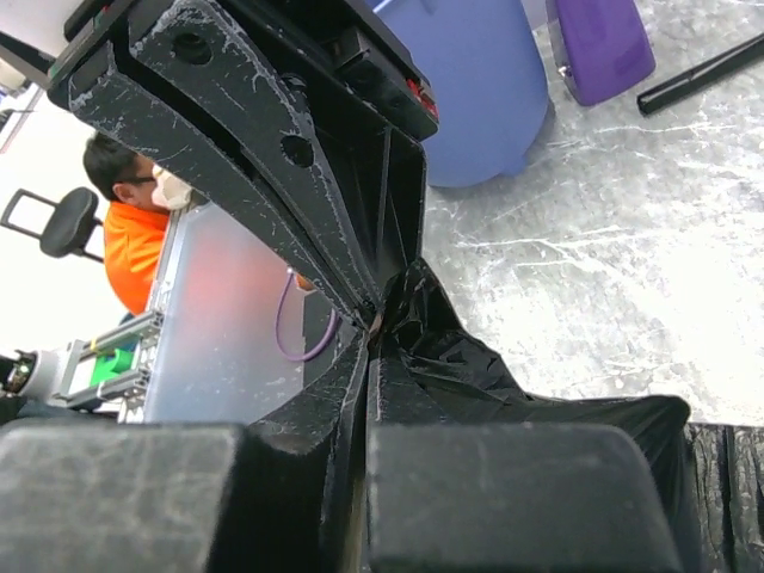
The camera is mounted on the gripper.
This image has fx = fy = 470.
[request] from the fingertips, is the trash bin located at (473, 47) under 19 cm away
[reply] no
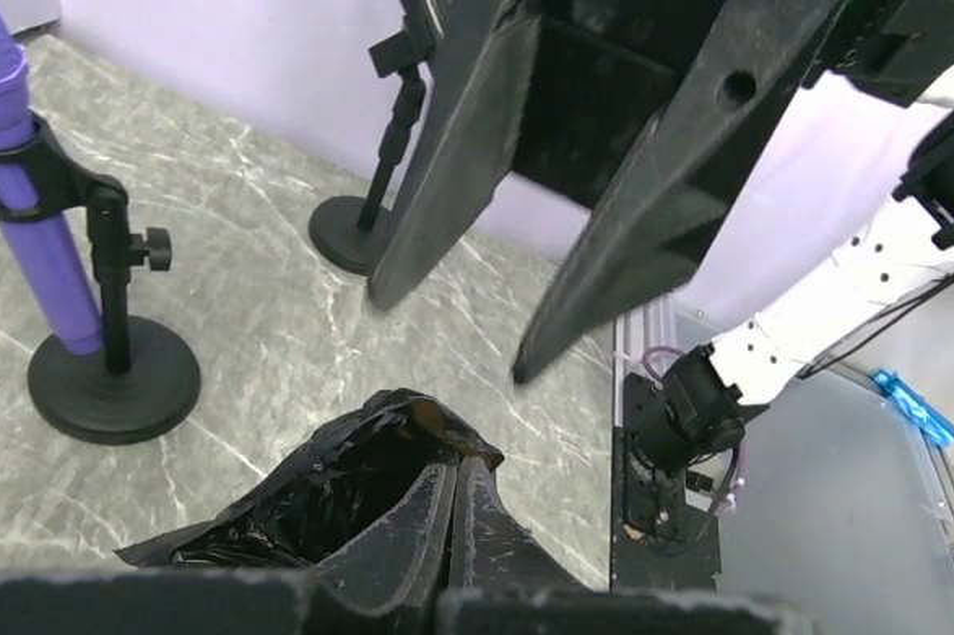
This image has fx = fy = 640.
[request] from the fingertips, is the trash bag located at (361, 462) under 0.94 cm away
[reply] no
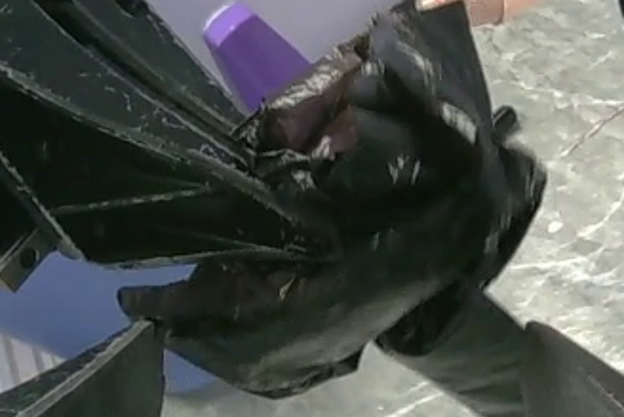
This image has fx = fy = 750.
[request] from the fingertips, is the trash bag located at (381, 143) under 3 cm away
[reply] no
